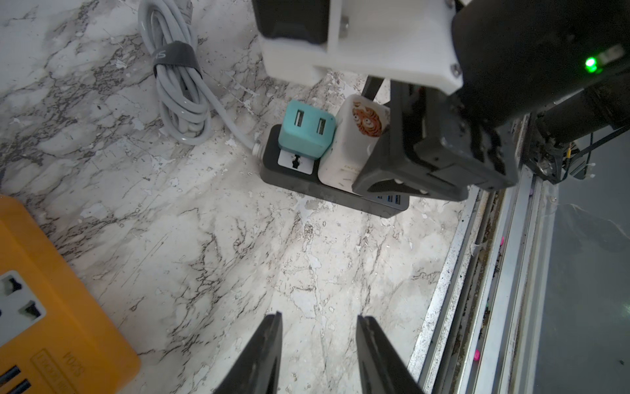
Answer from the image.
If a finger tracing straight across the picture must touch the teal plug before the orange cube adapter, does it start from the right or left?
Right.
If this photo were rotated a full 360 degrees, would the teal plug end up to the left or right of the orange cube adapter?
Right.
If you pan a magnifier upward starting at the photo's bottom edge, which of the orange cube adapter or the teal plug does it pass over first?
The orange cube adapter.
